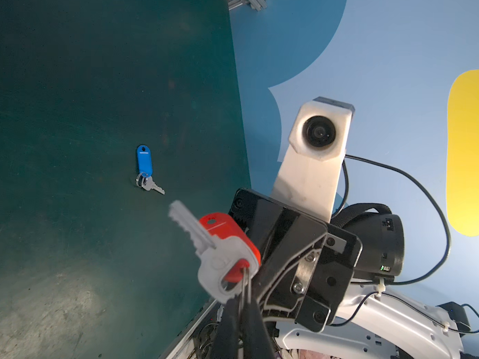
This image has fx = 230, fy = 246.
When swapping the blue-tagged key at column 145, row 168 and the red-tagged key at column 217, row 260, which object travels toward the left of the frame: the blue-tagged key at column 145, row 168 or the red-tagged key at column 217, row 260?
the red-tagged key
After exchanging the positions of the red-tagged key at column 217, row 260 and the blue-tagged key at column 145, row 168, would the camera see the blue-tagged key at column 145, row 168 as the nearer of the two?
yes
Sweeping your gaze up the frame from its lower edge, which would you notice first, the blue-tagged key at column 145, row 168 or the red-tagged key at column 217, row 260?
the red-tagged key
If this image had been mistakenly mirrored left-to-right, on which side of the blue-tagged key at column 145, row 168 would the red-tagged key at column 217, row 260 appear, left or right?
left
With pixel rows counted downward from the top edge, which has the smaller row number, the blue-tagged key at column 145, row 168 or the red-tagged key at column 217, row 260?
the blue-tagged key
